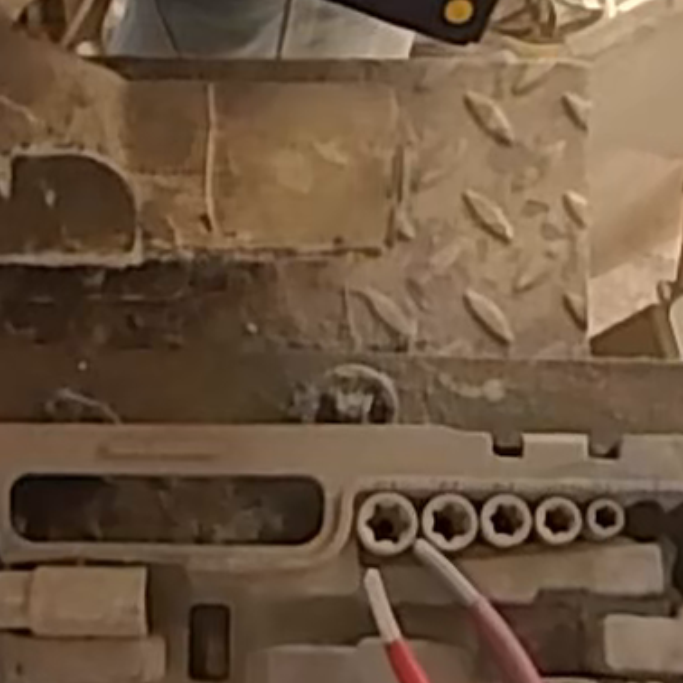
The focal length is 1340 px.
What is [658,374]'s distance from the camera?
593mm

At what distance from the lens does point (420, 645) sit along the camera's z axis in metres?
0.514

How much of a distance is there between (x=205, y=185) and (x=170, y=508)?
5.69 inches

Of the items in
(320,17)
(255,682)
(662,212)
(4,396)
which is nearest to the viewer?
(255,682)

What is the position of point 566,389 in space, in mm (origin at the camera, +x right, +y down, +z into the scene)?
(97, 21, 589)

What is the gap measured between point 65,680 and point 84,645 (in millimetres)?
16

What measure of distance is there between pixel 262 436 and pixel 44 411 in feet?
0.351

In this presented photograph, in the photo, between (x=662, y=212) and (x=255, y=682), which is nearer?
(x=255, y=682)

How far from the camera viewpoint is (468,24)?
0.590m

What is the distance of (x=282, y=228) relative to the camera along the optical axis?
55.0 centimetres

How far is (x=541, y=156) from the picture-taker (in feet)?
2.036

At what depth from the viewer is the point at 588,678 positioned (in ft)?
1.732

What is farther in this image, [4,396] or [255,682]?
[4,396]

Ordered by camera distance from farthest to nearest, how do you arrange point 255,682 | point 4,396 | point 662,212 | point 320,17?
point 662,212, point 320,17, point 4,396, point 255,682

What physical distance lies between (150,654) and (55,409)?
115mm

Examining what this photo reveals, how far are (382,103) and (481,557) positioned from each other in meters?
0.187

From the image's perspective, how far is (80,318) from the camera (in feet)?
1.924

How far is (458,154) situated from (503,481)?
0.537ft

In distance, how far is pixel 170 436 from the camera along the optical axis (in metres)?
0.531

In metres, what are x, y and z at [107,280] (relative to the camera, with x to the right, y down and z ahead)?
(-0.103, -0.027, 0.584)

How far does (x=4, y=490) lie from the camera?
525 millimetres

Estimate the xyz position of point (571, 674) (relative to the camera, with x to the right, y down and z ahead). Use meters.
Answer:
(0.092, 0.133, 0.533)

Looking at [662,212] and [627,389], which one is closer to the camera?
[627,389]
